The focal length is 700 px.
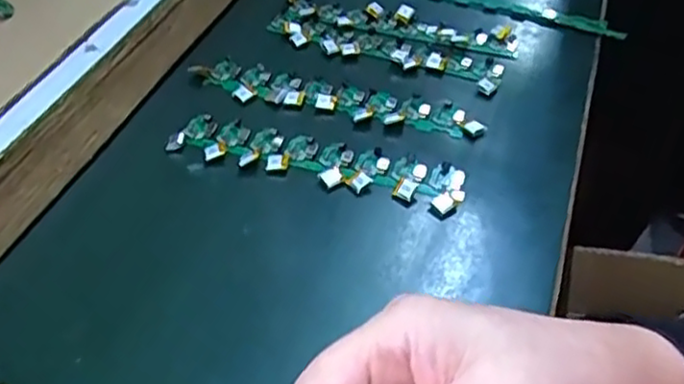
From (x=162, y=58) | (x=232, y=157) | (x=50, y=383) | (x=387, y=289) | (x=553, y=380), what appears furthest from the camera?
(x=162, y=58)

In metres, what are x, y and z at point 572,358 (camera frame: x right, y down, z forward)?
(0.072, 0.052, 0.220)

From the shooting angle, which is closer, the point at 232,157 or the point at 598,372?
the point at 598,372

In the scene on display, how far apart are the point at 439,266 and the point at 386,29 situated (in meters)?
0.288

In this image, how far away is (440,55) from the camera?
61.9 centimetres

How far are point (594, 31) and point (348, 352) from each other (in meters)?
0.519

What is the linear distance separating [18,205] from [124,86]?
0.140 metres

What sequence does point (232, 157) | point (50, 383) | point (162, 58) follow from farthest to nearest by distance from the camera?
point (162, 58) → point (232, 157) → point (50, 383)

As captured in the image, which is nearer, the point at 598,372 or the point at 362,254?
the point at 598,372

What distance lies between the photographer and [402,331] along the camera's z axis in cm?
23.0

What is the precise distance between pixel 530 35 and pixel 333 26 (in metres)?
0.188

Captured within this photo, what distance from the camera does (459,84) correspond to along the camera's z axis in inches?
23.85

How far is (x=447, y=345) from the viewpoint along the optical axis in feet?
0.745

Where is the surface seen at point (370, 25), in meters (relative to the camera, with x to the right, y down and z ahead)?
(0.027, -0.158, 0.664)

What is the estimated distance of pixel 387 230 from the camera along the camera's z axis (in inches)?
19.02

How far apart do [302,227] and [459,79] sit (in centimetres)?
21.4

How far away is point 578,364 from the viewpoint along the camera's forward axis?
21.9cm

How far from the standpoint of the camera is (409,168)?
20.43 inches

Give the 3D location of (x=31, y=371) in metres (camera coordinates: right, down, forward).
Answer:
(-0.181, 0.104, 0.407)

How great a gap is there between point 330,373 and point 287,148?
32.2 centimetres

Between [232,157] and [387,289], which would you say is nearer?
[387,289]

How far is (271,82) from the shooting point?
60.1 centimetres

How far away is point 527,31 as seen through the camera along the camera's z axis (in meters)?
0.669
